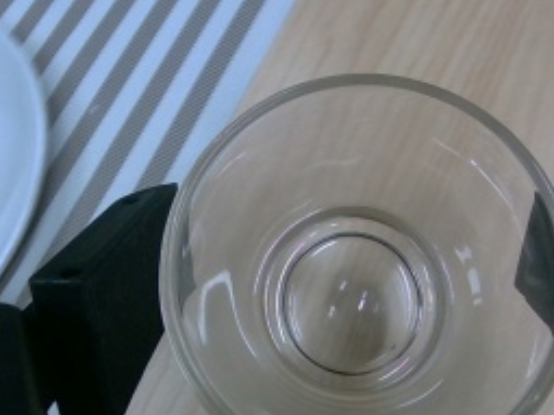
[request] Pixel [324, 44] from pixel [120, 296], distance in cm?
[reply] Close to 18.7 cm.
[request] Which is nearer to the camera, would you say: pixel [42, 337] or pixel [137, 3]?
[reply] Pixel [42, 337].
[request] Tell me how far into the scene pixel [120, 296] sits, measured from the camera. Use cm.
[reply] Somewhere near 7.8 cm.
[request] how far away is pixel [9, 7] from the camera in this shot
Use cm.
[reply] It's 27.3 cm away.
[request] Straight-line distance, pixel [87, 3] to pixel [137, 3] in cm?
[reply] It comes to 2.9 cm.
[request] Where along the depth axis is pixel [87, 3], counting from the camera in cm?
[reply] It's roughly 26.5 cm from the lens.
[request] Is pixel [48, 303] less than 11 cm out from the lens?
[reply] Yes
